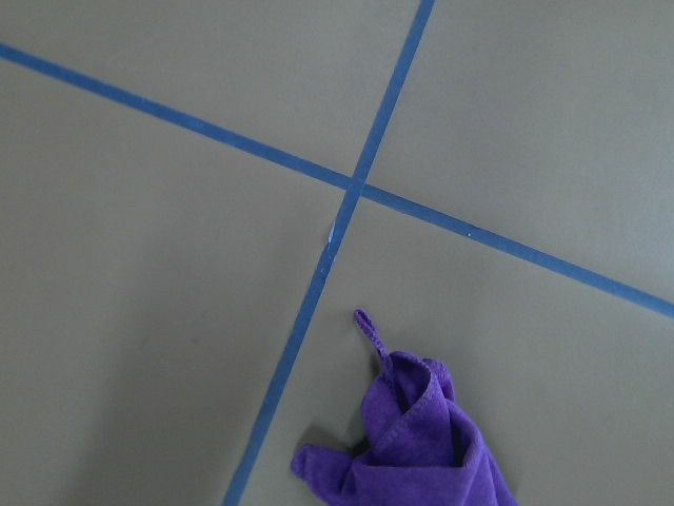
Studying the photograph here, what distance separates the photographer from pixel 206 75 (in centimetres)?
34.8

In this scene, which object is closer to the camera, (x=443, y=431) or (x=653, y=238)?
(x=443, y=431)

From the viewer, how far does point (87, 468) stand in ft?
1.029

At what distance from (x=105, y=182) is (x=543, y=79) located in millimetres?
327

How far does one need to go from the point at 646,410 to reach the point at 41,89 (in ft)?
1.581

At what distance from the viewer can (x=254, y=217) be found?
0.339 m

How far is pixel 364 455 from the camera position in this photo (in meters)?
0.293

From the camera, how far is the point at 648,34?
37.6 centimetres

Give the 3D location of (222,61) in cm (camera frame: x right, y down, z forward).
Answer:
(-8.3, -13.6, 35.0)

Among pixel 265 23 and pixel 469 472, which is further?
pixel 265 23

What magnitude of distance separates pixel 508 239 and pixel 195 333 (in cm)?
22.8

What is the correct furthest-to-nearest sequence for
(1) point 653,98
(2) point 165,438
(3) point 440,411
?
(1) point 653,98 > (2) point 165,438 > (3) point 440,411

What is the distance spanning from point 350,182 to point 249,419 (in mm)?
176

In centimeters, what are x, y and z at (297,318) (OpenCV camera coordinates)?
(-2.8, 4.6, 33.4)

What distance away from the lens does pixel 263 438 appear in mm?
323

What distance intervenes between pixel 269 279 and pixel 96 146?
0.497ft

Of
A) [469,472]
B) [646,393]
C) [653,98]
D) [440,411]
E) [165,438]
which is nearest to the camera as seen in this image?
[469,472]

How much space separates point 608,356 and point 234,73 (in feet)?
1.100

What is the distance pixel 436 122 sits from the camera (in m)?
0.357

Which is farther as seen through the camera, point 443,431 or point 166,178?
point 166,178

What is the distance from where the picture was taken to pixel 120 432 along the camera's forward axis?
31.8 centimetres

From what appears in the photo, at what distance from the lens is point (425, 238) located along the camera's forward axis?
34.6 cm

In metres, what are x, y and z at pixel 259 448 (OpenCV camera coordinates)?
(-0.052, 0.131, 0.323)
